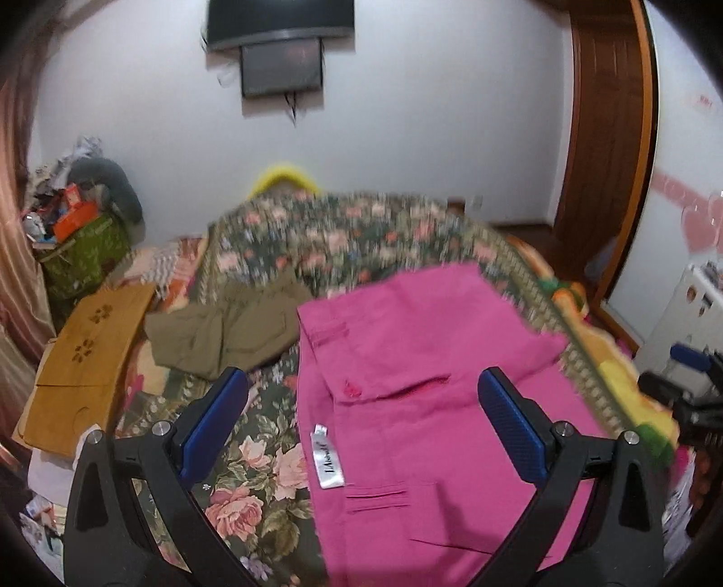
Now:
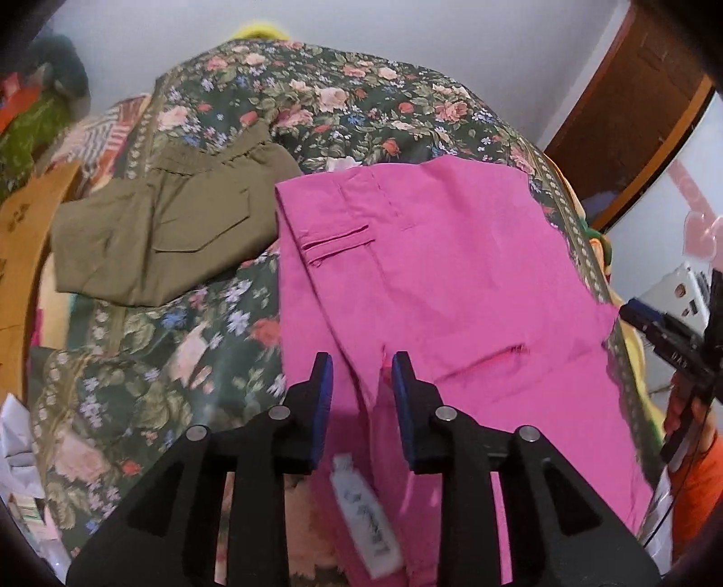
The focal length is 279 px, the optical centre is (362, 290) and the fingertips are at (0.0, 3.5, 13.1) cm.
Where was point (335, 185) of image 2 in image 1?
[329, 305]
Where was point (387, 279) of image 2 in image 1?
[354, 350]
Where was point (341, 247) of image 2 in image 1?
[329, 336]
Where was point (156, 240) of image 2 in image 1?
[226, 343]
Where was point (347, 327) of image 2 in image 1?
[329, 374]
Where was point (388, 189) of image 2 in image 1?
[360, 303]
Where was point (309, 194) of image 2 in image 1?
[314, 311]
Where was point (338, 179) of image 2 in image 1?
[331, 301]
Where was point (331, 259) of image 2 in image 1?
[325, 343]
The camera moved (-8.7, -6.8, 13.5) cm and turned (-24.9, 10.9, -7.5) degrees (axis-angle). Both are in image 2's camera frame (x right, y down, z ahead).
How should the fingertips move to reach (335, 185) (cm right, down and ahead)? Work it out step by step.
Match in image 1: (329, 305)
Lens distortion: small
With the camera's turn undone = (329, 305) rotated by (24.9, -10.9, 7.5) degrees = (274, 167)
Shift in x = 274 − 335 = -61 px
Pixels from centre = 274 − 362 = -88 px
Depth = (focal length × move right − pixels from centre × move ahead) ÷ shift = (279 × (-8.7) − (-88) × 13.5) ÷ (-61) = (-2427.3 − (-1188)) ÷ (-61) = -1239.3 ÷ (-61) = 20.3 cm
Right of the camera ≈ -2.1 cm
Down from the camera ≈ -8.1 cm
From the fingertips = (right, down, depth) − fingertips = (-2.1, -8.1, 20.3) − (0.0, 3.5, 13.1) = (-2.1, -11.6, 7.2) cm
Between the fingers? no
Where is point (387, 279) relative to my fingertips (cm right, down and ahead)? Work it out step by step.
Match in image 1: (354, 350)
Lens distortion: small
With the camera's turn undone = (354, 350) rotated by (24.9, -10.9, 7.5) degrees = (299, 221)
Shift in x = 299 − 387 = -88 px
Pixels from centre = 299 − 362 = -63 px
Depth = (focal length × move right − pixels from centre × move ahead) ÷ shift = (279 × (-8.7) − (-63) × 13.5) ÷ (-88) = (-2427.3 − (-850.5)) ÷ (-88) = -1576.8 ÷ (-88) = 17.9 cm
Right of the camera = (x − centre x) × depth ÷ focal length = (387 − 362) × 17.9 ÷ 279 = 1.6 cm
Down from the camera = (y − centre y) × depth ÷ focal length = (279 − 290) × 17.9 ÷ 279 = -0.7 cm
From the fingertips = (right, down, depth) − fingertips = (1.6, -0.7, 17.9) − (0.0, 3.5, 13.1) = (1.6, -4.2, 4.8) cm
Between the fingers? no
